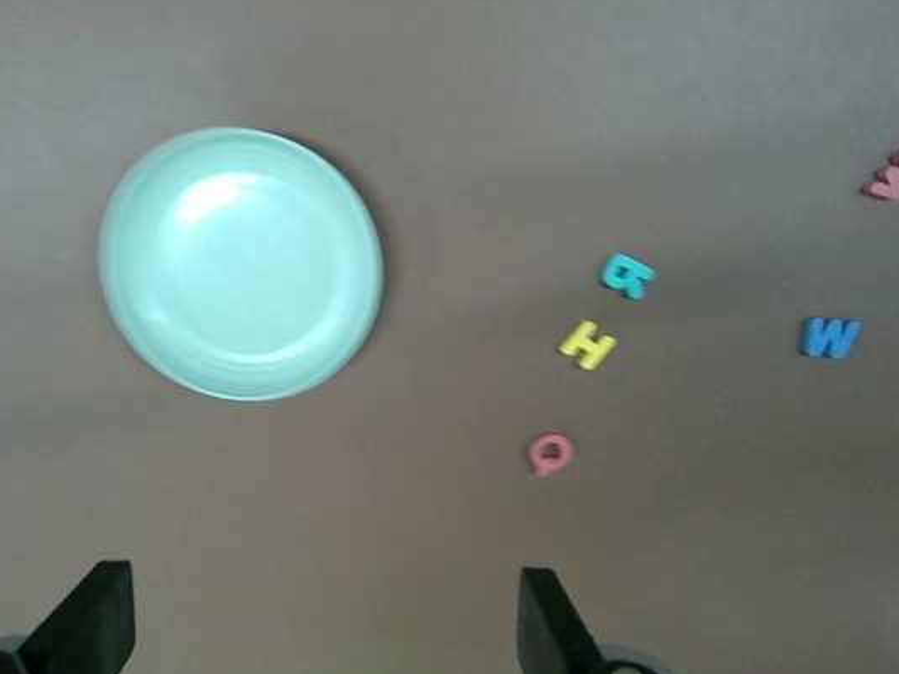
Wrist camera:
Horizontal alignment with the mint plate at (x=239, y=266) requires moving which way, left or right?
left

How far does the TCP still need to travel forward to reach the level of the mint plate at (x=239, y=266) (mm)? Just the number.
339

Quick one: in the hand's frame, is the mint plate at (x=239, y=266) up or down from the tool line, and how far (mm)?
up: 97

